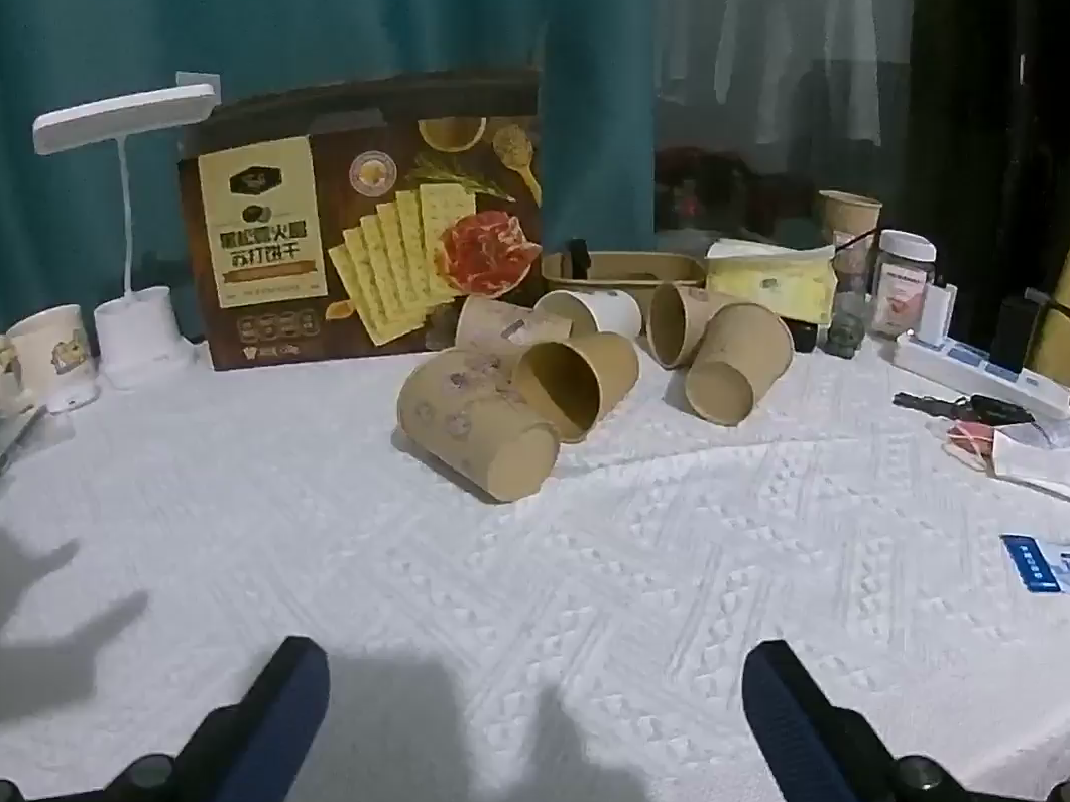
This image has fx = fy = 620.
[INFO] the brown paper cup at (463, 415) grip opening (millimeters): 58
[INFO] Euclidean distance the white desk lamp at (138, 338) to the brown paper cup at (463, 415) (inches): 16.9
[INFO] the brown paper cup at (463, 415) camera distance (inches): 13.7
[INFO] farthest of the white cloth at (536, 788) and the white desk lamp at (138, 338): white desk lamp
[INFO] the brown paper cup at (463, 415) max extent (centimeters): 10.1
